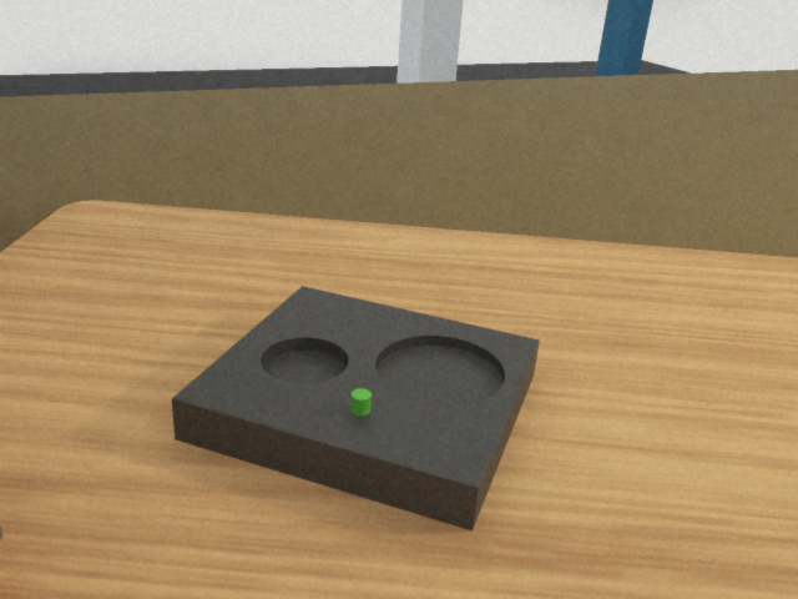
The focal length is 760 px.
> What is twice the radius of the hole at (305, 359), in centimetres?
3.1
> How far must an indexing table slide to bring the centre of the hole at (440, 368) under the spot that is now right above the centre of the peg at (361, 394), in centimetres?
3.9
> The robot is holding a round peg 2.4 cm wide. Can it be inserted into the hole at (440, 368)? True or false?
True.
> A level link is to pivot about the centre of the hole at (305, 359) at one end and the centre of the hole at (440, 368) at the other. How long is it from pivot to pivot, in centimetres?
4.8
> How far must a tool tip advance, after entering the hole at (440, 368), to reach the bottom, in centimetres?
0.4
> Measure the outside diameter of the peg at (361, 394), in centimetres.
0.6
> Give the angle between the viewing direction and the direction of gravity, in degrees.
63
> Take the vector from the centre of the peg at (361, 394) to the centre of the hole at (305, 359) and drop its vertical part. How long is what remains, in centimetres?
3.6
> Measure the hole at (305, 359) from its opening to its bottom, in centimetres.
0.6
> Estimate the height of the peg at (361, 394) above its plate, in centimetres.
0.6
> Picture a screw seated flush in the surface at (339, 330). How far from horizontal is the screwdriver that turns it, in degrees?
90
